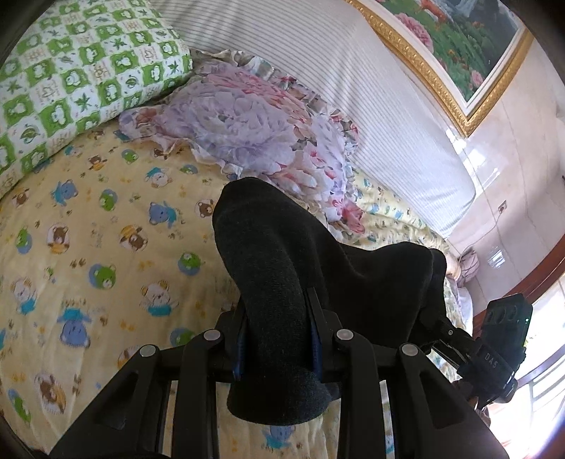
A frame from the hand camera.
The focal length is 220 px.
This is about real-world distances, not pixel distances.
<question>How far from the spot at [173, 220] is the spot at [236, 136]?</question>
<answer>Approx. 16.8 cm</answer>
<question>Depth check: which is nearer the camera, the spot at [339, 331] or the spot at [315, 305]?</question>
<answer>The spot at [339, 331]</answer>
<question>depth of the spot at [236, 136]</question>
<answer>Approx. 30.3 cm</answer>
<question>The spot at [348, 71] or the spot at [173, 220], farther from camera?</question>
<answer>The spot at [348, 71]</answer>
<question>Less than 9.4 cm between the lens and the spot at [373, 316]?</question>
<answer>No</answer>
